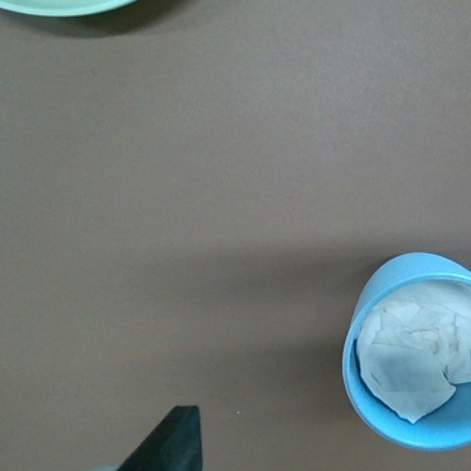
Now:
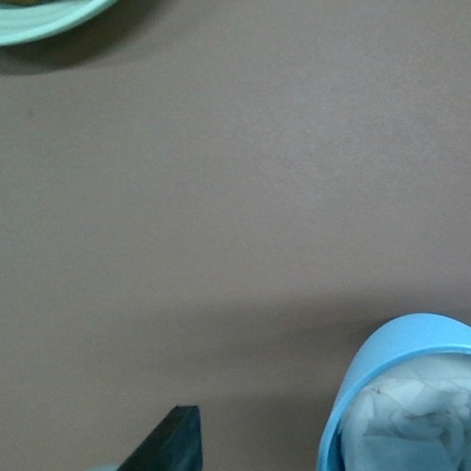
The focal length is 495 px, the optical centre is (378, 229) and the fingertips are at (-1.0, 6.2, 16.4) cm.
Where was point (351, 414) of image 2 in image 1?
[364, 326]
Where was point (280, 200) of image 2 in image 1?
[305, 155]
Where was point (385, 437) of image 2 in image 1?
[388, 345]
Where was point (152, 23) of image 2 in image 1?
out of view
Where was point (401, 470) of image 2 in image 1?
[400, 369]
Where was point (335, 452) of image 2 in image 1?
[353, 352]
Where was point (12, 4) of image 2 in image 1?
out of view
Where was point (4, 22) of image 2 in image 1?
out of view
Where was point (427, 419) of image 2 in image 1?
[421, 333]
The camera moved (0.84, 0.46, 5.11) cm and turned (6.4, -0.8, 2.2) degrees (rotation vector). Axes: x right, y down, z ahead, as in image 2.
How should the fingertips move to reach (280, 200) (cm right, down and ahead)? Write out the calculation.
Same point in image 1: (305, 155)
Lens distortion: small
With the camera's turn undone = (305, 155) rotated by (-6.4, 0.8, -2.2) degrees = (311, 214)
Disparity in x = 311 - 280 = 31 px
Pixels from centre = 311 - 378 = -67 px
Depth = (focal length · move right - pixels from centre · move ahead) / disparity = (495 · 0.84 - (-67) · 5.11) / 31 = (415.8 - (-342.37)) / 31 = 758.17 / 31 = 24.5 cm
Right of the camera = (x - centre x) · depth / focal length = (280 - 378) · 24.5 / 495 = -4.9 cm
Down from the camera = (y - centre y) · depth / focal length = (200 - 229) · 24.5 / 495 = -1.4 cm
From the fingertips = (right, down, depth) - fingertips = (-4.9, -1.4, 24.5) - (-1.0, 6.2, 16.4) = (-3.9, -7.6, 8.1) cm
Would closing now pinch that exact spot? no
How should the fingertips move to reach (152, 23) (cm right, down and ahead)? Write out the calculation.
Same point in image 1: out of view, so can't triangulate
Depth by eye ≈ 23.9 cm
Right of the camera ≈ -11.0 cm
Down from the camera ≈ -10.1 cm
From the fingertips = (right, down, depth) - fingertips = (-11.0, -10.1, 23.9) - (-1.0, 6.2, 16.4) = (-10.0, -16.3, 7.5) cm
Would closing now pinch that exact spot? no
